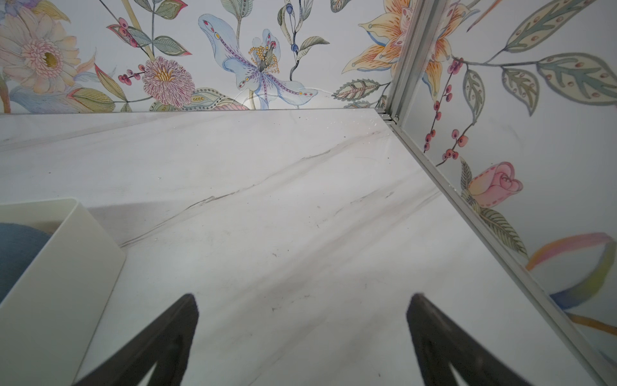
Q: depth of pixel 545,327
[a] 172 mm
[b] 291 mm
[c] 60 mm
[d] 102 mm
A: [a]
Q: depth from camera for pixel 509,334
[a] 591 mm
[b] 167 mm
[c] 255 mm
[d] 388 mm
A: [b]
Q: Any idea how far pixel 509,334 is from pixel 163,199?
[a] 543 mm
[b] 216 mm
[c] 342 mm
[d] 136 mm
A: [c]
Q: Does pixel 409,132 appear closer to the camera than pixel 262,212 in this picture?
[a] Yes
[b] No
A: [b]
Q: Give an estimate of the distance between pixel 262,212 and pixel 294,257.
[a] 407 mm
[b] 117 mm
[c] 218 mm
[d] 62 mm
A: [d]
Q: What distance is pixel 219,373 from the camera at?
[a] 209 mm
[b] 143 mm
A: [b]
